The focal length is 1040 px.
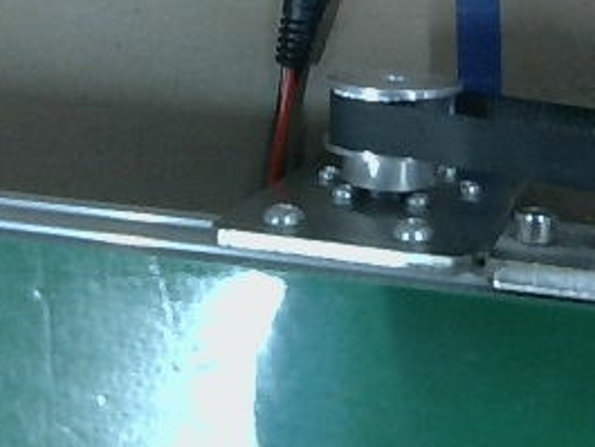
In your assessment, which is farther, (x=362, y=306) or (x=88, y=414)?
(x=88, y=414)

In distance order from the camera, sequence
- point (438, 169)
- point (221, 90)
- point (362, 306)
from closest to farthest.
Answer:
1. point (362, 306)
2. point (438, 169)
3. point (221, 90)

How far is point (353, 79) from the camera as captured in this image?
0.677ft

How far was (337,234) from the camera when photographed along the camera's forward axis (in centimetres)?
18.8

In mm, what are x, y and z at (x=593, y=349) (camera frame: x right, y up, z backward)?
(49, -21, -170)

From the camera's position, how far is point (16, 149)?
0.919ft

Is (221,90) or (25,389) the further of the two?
(221,90)

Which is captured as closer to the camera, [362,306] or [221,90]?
[362,306]

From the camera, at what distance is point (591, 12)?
22.3 centimetres

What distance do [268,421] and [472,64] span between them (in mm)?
94

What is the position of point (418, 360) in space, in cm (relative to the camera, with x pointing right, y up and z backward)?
(2.1, -2.4, -18.1)

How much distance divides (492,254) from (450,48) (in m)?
0.077

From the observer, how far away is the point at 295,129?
0.821ft

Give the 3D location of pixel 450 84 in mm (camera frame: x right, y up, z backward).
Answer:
(30, 28, -204)

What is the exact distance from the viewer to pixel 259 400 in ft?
0.639

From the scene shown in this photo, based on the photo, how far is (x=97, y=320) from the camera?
20.2 cm

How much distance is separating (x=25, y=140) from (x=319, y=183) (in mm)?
96

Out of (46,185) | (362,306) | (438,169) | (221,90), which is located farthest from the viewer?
(46,185)

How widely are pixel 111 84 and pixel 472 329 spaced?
13.0 centimetres

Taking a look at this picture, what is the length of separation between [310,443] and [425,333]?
0.032 m

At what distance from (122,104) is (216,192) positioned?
0.108ft

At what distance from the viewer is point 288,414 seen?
0.193m

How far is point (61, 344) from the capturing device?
207 millimetres
